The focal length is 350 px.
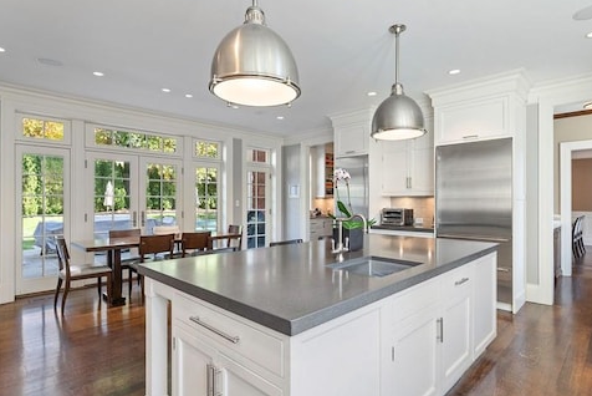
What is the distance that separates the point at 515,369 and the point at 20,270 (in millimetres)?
5575

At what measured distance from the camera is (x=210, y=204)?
6606 millimetres

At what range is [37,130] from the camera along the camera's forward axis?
4886mm

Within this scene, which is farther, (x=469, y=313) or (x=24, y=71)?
(x=24, y=71)

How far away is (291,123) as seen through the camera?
20.9ft

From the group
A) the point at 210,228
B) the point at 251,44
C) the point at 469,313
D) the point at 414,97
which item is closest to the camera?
the point at 251,44

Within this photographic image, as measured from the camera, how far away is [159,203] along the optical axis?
5933 millimetres

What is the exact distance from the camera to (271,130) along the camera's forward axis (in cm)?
695

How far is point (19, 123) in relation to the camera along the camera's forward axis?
472cm

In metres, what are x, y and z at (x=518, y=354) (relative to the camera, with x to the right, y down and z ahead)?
(1.78, 1.25, 2.69)

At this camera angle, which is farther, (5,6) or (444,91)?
(444,91)

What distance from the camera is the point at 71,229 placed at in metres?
5.09

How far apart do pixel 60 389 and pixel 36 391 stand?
0.14m

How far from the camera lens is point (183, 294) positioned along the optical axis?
1.67m

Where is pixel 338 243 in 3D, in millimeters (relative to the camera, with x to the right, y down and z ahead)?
(315, 322, 2488)

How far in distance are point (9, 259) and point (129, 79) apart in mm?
2694

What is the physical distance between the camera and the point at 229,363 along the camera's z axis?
4.56ft

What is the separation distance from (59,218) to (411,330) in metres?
5.04

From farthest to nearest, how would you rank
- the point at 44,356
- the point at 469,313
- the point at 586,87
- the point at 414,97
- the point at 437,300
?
the point at 414,97 → the point at 586,87 → the point at 44,356 → the point at 469,313 → the point at 437,300

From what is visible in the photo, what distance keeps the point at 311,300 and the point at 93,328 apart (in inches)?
123

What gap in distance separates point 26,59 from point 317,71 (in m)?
2.83

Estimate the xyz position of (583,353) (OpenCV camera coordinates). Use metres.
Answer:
(2.31, 1.24, 2.66)

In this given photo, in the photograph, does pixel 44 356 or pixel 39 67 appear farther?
pixel 39 67
